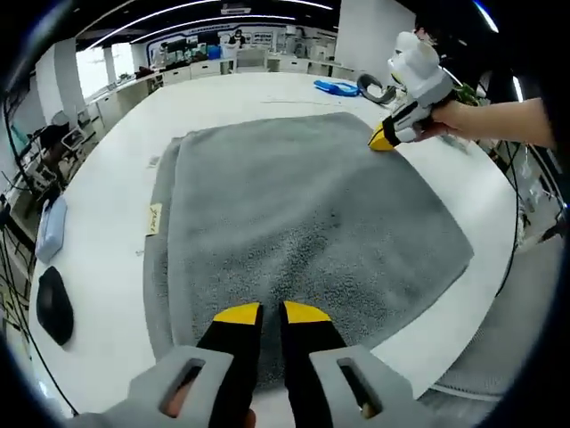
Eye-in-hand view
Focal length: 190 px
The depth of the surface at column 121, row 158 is 24.4 cm.
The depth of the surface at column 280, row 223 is 17.3 cm.
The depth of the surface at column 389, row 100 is 51.4 cm.
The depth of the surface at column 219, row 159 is 23.4 cm.
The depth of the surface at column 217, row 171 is 21.7 cm.
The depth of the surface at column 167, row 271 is 13.5 cm.
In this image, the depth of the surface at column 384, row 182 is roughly 22.4 cm.
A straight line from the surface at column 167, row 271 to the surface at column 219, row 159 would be 15.8 cm long.
